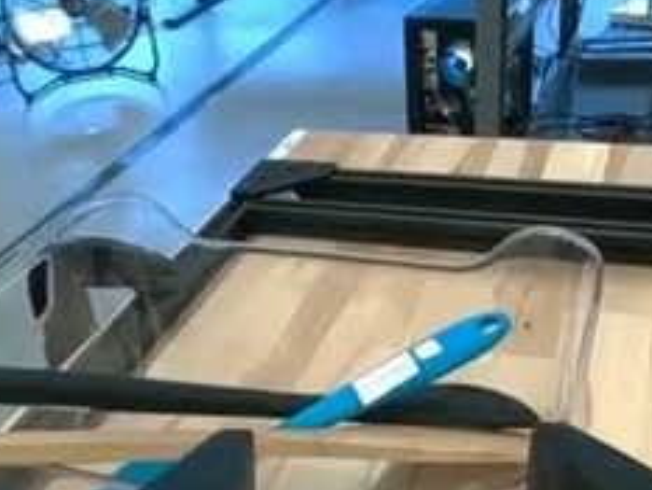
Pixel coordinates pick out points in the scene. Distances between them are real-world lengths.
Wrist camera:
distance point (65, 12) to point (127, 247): 337 centimeters
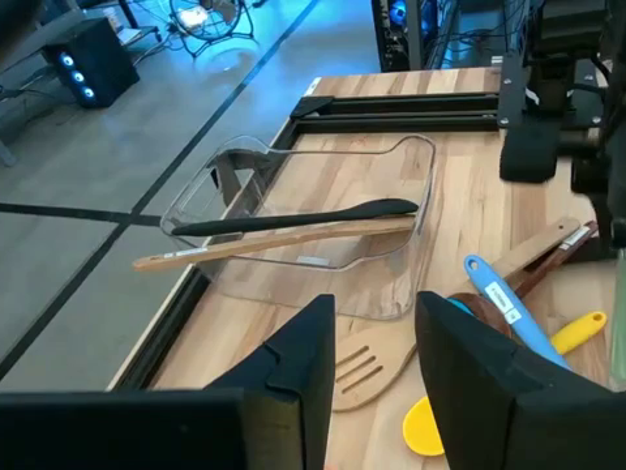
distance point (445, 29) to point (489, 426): 261 centimeters
